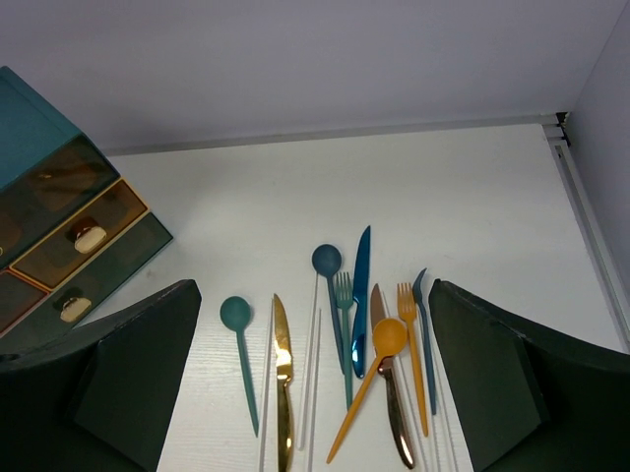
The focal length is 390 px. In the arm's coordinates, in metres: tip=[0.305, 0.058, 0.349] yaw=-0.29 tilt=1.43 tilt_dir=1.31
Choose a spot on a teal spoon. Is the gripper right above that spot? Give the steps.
Teal spoon: at (234, 309)
Spot straight below the gripper: (362, 416)
Error right in the image ≈ -0.160 m
Error up in the image ≈ 0.132 m
Image right, in the arm's axes = (cos(yaw), sin(yaw)) = (cos(-0.29), sin(-0.29)) = (0.958, -0.286)
Image up, in the arm's axes = (-sin(yaw), cos(yaw)) = (0.286, 0.958)
Move = error right × image right + error up × image up = -0.160 × (0.958, -0.286) + 0.132 × (0.286, 0.958) = (-0.116, 0.172) m
New position = tip + move = (0.305, 0.058) + (-0.116, 0.172) = (0.189, 0.230) m
Distance to move = √((-0.116)² + 0.172²) = 0.207 m
Lined up (within 0.02 m)? 0.207 ≥ 0.02, so no
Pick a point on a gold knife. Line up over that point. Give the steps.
Gold knife: at (281, 326)
Spot straight below the gripper: (362, 416)
Error right in the image ≈ -0.100 m
Error up in the image ≈ 0.110 m
Image right, in the arm's axes = (cos(yaw), sin(yaw)) = (cos(-0.29), sin(-0.29)) = (0.958, -0.286)
Image up, in the arm's axes = (-sin(yaw), cos(yaw)) = (0.286, 0.958)
Move = error right × image right + error up × image up = -0.100 × (0.958, -0.286) + 0.110 × (0.286, 0.958) = (-0.064, 0.134) m
New position = tip + move = (0.305, 0.058) + (-0.064, 0.134) = (0.241, 0.192) m
Distance to move = √((-0.064)² + 0.134²) = 0.148 m
Already lined up (within 0.02 m)? 0.148 ≥ 0.02, so no
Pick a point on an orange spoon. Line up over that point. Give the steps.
Orange spoon: at (388, 334)
Spot straight below the gripper: (362, 416)
Error right in the image ≈ 0.038 m
Error up in the image ≈ 0.087 m
Image right, in the arm's axes = (cos(yaw), sin(yaw)) = (cos(-0.29), sin(-0.29)) = (0.958, -0.286)
Image up, in the arm's axes = (-sin(yaw), cos(yaw)) = (0.286, 0.958)
Move = error right × image right + error up × image up = 0.038 × (0.958, -0.286) + 0.087 × (0.286, 0.958) = (0.061, 0.072) m
New position = tip + move = (0.305, 0.058) + (0.061, 0.072) = (0.366, 0.130) m
Distance to move = √(0.061² + 0.072²) = 0.094 m
Already lined up (within 0.02 m)? 0.094 ≥ 0.02, so no
